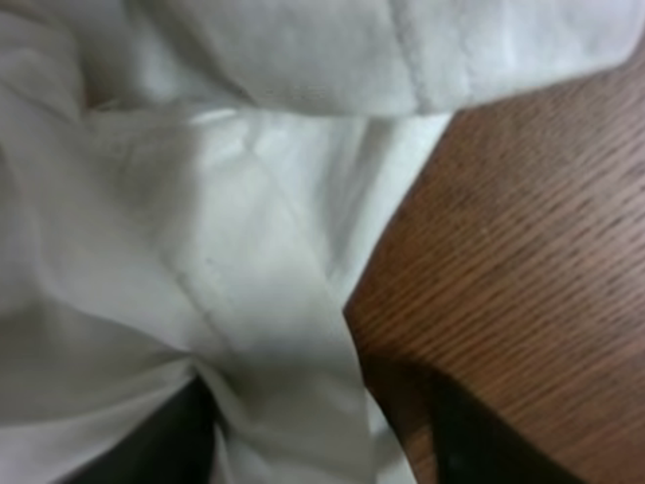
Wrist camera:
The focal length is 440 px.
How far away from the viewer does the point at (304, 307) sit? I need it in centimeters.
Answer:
~8.5 cm.
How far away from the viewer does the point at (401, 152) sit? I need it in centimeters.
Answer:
~7.8 cm.
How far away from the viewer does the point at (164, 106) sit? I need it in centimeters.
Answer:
~7.7 cm.
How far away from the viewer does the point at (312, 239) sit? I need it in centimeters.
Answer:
~8.3 cm.
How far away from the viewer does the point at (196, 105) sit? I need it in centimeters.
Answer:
~7.6 cm.
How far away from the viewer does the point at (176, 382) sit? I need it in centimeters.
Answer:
~8.8 cm.
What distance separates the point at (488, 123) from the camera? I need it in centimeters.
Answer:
~7.9 cm.
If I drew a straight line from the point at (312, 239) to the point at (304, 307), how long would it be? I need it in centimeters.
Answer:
~1.3 cm.
